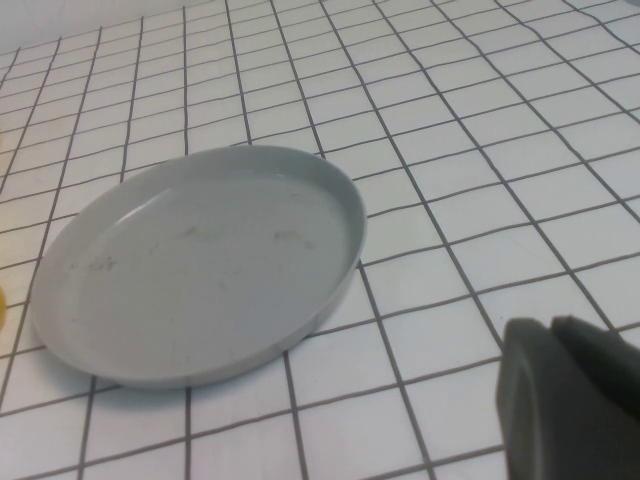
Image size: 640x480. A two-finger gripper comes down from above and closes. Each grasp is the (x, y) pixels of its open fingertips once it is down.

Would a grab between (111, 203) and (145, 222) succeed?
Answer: Yes

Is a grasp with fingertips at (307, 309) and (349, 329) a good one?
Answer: Yes

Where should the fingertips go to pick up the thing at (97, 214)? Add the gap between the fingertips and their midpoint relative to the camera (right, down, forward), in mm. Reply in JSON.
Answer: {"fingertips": [[304, 296], [359, 331]], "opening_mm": 39, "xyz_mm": [7, 31, 306]}

